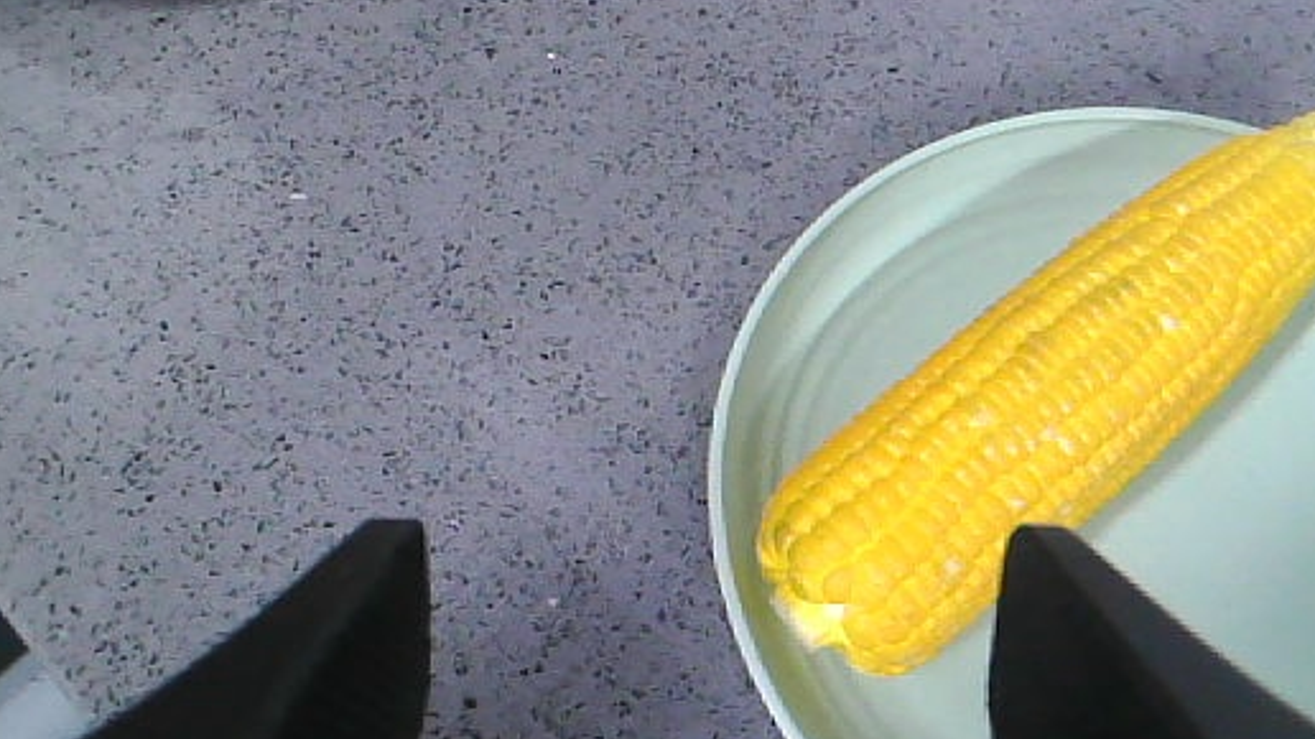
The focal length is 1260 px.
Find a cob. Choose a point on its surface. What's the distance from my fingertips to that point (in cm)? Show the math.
Where the fingertips would meet: pixel (721, 609), depth ≈ 12.0 cm
Cob: pixel (1046, 403), depth ≈ 25.8 cm
Forward = object depth − fingertip depth = 25.8 − 12.0 = 13.8 cm
Right of the fingertips ≈ 6.6 cm
Down from the fingertips ≈ -0.8 cm
Total distance = √(forward² + right² + down²) = √(13.8² + 6.6² + (-0.8)²) = 15.3 cm
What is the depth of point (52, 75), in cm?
36.9
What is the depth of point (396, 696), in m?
0.107
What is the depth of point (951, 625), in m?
0.250
